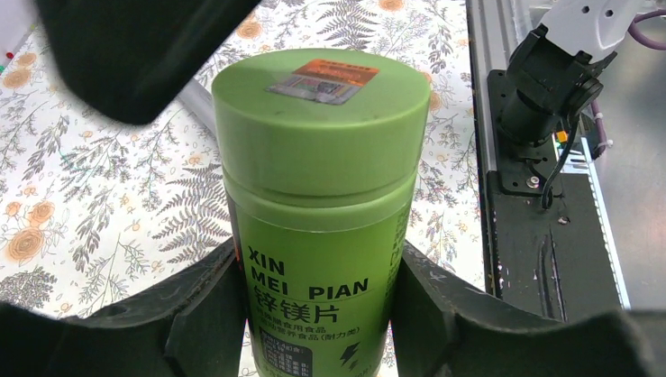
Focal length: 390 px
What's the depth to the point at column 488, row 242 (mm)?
about 440 millimetres
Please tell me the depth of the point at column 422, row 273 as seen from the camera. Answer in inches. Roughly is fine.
about 4 inches
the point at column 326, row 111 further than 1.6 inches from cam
yep
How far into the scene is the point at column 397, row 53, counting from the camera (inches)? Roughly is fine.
about 23 inches
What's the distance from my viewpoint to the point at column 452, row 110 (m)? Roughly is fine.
about 0.53 metres
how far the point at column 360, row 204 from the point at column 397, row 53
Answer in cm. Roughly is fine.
about 56 centimetres
